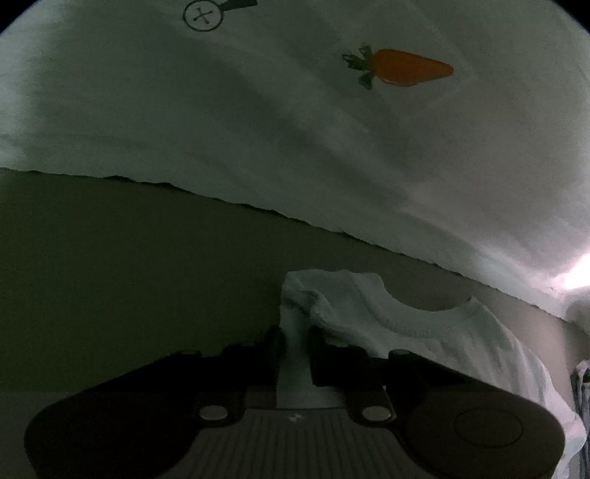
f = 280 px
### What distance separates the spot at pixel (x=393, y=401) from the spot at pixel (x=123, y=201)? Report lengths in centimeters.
around 19.3 cm

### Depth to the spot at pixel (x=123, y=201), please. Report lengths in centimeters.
around 16.2 cm

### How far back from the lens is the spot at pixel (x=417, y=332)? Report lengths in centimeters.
around 18.2 cm

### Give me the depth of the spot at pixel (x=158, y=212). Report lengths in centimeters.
around 16.8 cm

